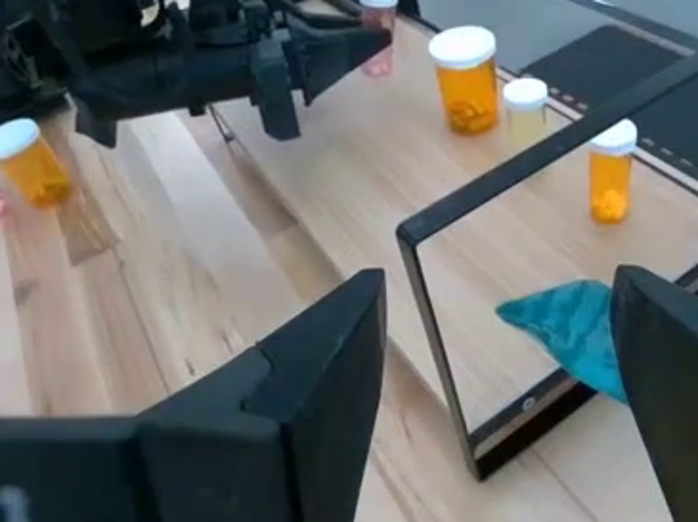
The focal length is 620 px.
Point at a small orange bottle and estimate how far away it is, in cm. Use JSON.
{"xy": [18, 150], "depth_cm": 50.2}
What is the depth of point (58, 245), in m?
0.499
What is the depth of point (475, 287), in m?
0.340
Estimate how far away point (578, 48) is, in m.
2.306
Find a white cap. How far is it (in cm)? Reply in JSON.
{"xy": [459, 48], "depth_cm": 40.9}
